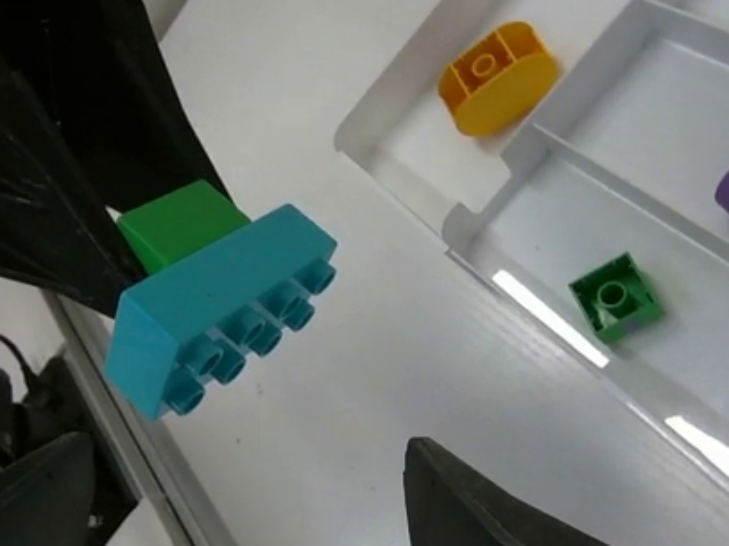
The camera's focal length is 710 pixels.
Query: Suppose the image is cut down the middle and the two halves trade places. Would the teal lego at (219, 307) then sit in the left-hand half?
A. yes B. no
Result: B
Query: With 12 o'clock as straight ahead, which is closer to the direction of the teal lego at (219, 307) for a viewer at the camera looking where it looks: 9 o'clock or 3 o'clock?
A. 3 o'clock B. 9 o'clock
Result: B
